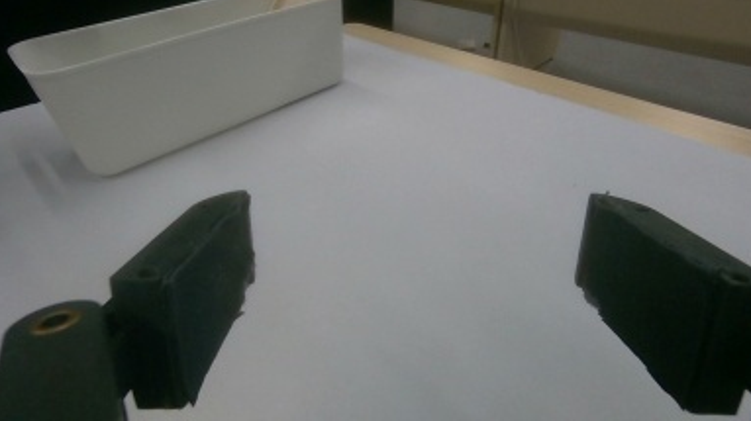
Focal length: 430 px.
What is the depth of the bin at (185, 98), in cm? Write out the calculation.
Physical size ≈ 25.1 cm
Edges: (52, 113), (341, 19)
Apparent size = √((341 − 52)² + (113 − 19)²) = 304 px
Distance from the camera = focal length × physical size / apparent size = 430 × 25.1 / 304 = 35.5 cm
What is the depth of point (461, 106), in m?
0.416
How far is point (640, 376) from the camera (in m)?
0.198
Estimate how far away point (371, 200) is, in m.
0.309
